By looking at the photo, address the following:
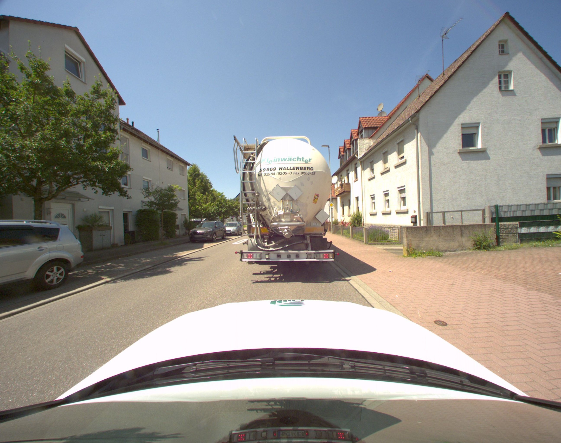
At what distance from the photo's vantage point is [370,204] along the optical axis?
59.2 ft

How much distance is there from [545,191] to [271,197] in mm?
15350

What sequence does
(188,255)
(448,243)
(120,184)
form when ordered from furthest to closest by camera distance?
(188,255), (120,184), (448,243)

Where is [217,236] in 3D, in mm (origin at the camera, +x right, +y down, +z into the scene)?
(-5499, 1317, 17256)

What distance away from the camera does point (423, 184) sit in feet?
36.3

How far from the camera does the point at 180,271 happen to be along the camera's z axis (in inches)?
271

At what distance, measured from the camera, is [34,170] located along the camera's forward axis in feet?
21.9

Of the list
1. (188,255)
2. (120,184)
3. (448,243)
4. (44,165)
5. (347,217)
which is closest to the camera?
(44,165)

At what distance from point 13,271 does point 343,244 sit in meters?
11.4

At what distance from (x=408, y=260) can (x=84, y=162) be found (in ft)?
35.7

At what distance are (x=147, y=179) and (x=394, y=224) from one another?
778 inches

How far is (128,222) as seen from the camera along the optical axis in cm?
1574

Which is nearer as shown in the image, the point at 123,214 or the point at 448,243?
the point at 448,243

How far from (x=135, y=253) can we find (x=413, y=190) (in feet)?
50.2

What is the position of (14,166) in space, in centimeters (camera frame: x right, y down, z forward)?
(-724, -141, 564)

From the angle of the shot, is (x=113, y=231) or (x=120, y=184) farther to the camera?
(x=113, y=231)

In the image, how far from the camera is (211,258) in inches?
361

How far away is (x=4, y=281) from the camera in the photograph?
170 inches

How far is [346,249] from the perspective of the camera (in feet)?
33.2

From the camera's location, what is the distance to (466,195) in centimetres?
1097

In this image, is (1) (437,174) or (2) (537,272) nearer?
(2) (537,272)

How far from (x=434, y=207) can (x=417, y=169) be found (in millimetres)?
2157

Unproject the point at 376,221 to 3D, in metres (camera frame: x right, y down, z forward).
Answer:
(7.48, 0.11, 17.12)
